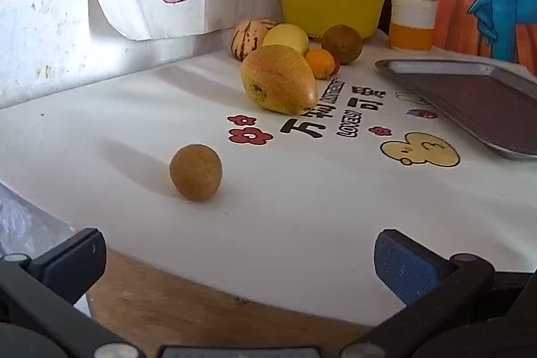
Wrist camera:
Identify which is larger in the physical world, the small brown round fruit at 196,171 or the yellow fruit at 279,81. The yellow fruit.
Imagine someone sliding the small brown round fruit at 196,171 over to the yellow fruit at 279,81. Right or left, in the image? Right.
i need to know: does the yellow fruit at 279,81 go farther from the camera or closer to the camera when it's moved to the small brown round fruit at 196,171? Closer.
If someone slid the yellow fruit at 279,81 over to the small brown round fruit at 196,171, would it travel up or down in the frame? Down.
